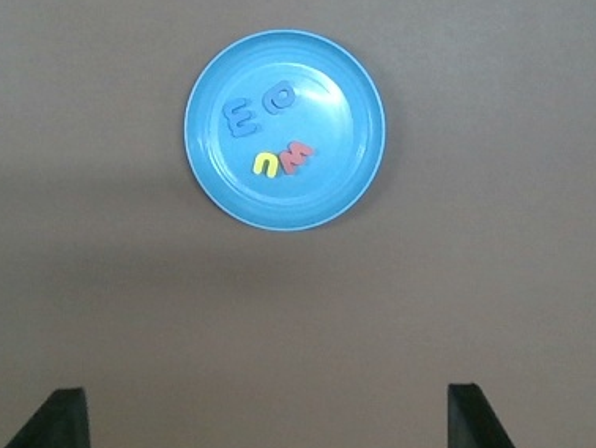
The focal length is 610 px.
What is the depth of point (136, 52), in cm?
61.6
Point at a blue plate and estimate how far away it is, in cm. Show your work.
Location: (286, 122)
Edge pixels: (284, 30), (284, 229)
Apparent size = 229 - 30 = 199 px
Actual size ≈ 19.5 cm
Depth = focal length * actual size / apparent size = 610 * 19.5 / 199 = 59.8 cm
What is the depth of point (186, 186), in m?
0.63
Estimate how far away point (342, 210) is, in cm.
60.4
